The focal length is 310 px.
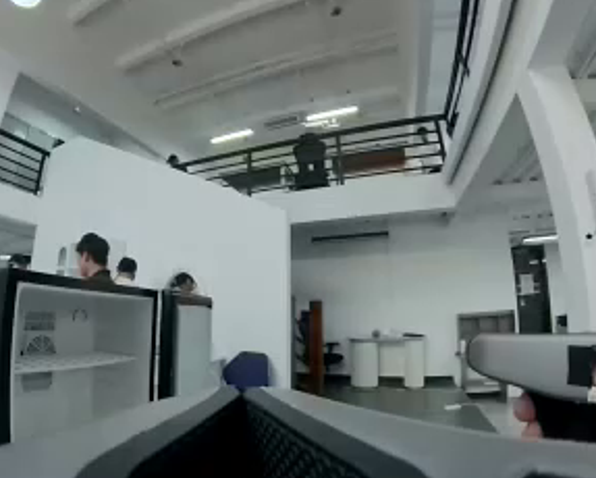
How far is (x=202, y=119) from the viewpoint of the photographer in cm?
669.4

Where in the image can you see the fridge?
(50,354)

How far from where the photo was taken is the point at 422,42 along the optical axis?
4.09 meters

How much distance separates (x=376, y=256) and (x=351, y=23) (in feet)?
12.78

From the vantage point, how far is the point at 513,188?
3764 millimetres

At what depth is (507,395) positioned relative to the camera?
3912mm

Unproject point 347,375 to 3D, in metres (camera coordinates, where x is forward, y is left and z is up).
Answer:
(4.581, -0.789, -2.050)

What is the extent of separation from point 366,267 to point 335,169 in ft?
5.16

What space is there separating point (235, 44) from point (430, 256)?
4.84 m

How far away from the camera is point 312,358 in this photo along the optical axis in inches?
147.72

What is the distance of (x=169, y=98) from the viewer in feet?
19.44

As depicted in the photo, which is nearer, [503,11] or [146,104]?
[503,11]

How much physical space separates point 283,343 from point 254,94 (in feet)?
17.87

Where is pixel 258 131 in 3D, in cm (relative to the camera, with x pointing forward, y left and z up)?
(673.6, 84.0, 239.2)

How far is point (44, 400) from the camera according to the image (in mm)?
560

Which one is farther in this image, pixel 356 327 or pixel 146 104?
pixel 146 104

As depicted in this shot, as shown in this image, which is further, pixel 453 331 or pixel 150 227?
pixel 453 331

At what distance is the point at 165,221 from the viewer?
9.636 ft
